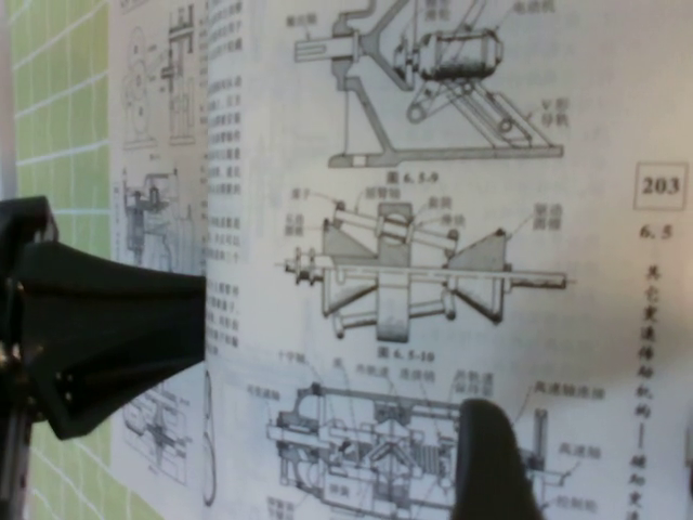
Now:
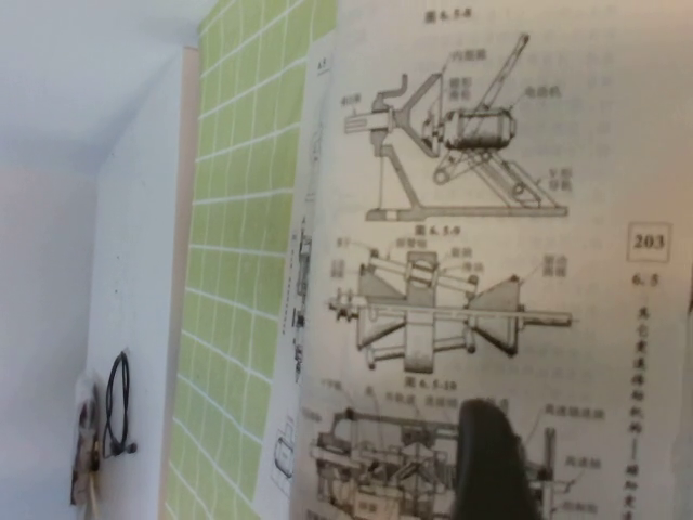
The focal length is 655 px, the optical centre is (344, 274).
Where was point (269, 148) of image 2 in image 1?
[83, 95]
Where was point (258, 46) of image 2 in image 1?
out of view
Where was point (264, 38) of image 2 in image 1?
out of view
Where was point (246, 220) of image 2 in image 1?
[69, 175]
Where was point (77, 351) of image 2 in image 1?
out of view
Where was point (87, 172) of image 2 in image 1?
out of view
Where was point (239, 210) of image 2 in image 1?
[61, 165]
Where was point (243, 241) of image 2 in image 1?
[68, 198]
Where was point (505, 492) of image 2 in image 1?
on the gripper
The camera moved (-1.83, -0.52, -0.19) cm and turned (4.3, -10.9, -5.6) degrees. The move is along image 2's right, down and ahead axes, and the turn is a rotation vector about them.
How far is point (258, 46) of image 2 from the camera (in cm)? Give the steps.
Same point in image 1: out of view, so can't triangulate
Estimated depth ≈ 44.0 cm
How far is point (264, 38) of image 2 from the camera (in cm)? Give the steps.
Same point in image 1: out of view, so can't triangulate
Estimated depth ≈ 43.0 cm
